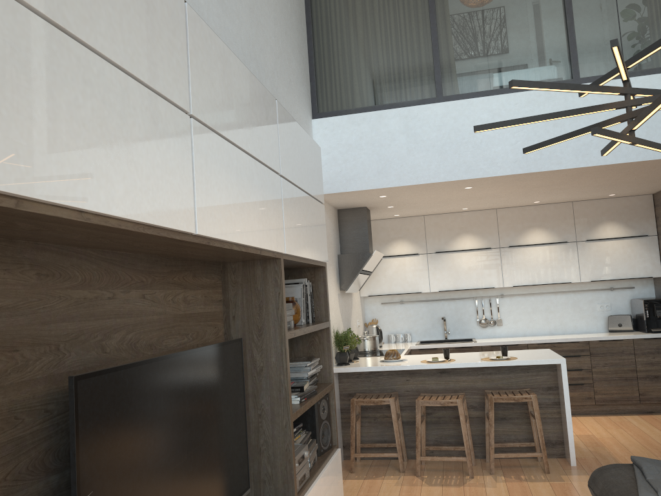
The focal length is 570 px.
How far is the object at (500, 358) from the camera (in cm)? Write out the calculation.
Endpoints: (489, 358), (511, 358)
Actual span ≈ 18.9 cm
Apparent span = 511 - 489 = 22 px
Depth = focal length × actual span / apparent span = 570 × 18.9 / 22 = 489.7 cm
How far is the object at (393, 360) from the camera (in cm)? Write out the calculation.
Endpoints: (380, 360), (407, 359)
Actual span ≈ 25.1 cm
Apparent span = √((407 - 380)² + (360 - 359)²) = 27 px
Depth = focal length × actual span / apparent span = 570 × 25.1 / 27 = 529.9 cm
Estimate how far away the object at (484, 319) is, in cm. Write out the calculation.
Endpoints: (489, 298), (489, 326)
Actual span ≈ 34.2 cm
Apparent span = 326 - 298 = 28 px
Depth = focal length × actual span / apparent span = 570 × 34.2 / 28 = 696.2 cm
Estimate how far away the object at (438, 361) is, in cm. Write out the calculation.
Endpoints: (421, 360), (455, 361)
Actual span ≈ 29.7 cm
Apparent span = √((455 - 421)² + (361 - 360)²) = 34 px
Depth = focal length × actual span / apparent span = 570 × 29.7 / 34 = 497.9 cm
